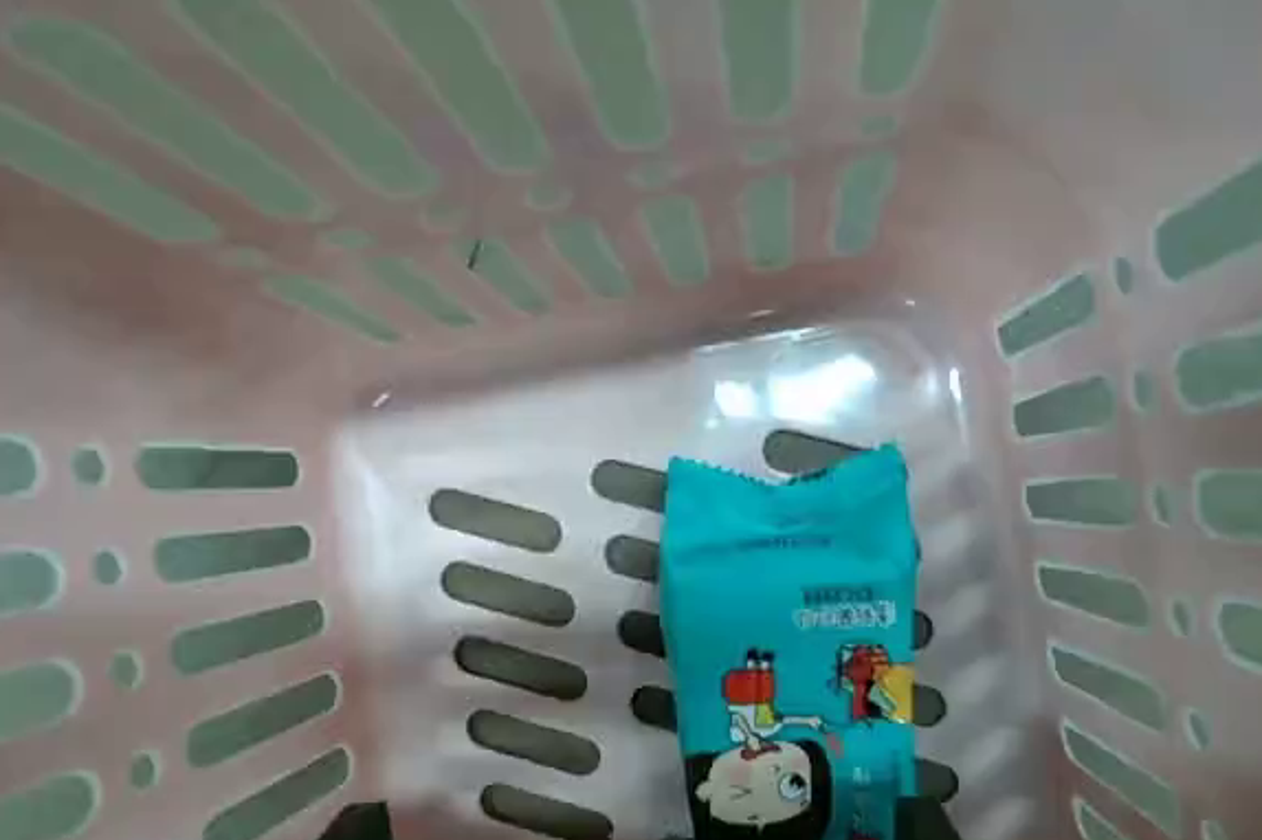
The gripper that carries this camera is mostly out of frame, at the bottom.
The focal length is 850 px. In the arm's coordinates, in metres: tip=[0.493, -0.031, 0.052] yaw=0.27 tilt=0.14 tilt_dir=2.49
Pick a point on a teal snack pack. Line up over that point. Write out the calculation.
Teal snack pack: at (792, 722)
Where the gripper would land: (679, 735)
Gap right in the picture ≈ 0.026 m
Gap up in the picture ≈ 0.012 m
Picture right, in the arm's axes = (cos(yaw), sin(yaw)) = (cos(0.27), sin(0.27)) = (0.964, 0.267)
Picture up, in the arm's axes = (-sin(yaw), cos(yaw)) = (-0.267, 0.964)
Move = gap right * picture right + gap up * picture up = 0.026 * (0.964, 0.267) + 0.012 * (-0.267, 0.964) = (0.022, 0.019) m
Goal = tip + move = (0.493, -0.031) + (0.022, 0.019) = (0.515, -0.012) m
Distance to move = sqrt(0.022^2 + 0.019^2) = 0.029 m
Lined up before the move (within 0.02 m)? 0.029 >= 0.02, so no
